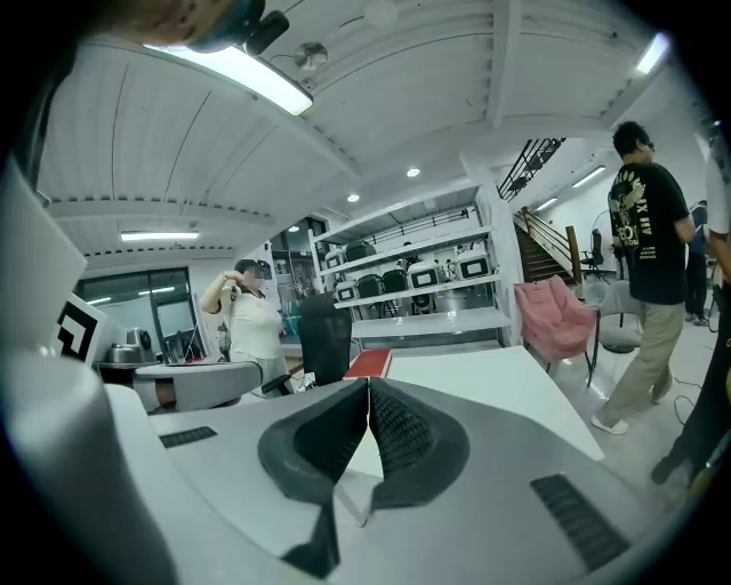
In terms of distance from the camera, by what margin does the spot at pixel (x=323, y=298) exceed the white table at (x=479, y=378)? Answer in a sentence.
My estimate is 68.8 cm.

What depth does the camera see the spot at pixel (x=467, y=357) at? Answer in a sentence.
The camera is 69.7 cm from the spot at pixel (x=467, y=357).

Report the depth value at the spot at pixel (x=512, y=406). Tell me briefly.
Depth: 34.9 cm.

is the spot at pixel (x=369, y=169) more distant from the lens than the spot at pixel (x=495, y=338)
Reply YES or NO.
YES

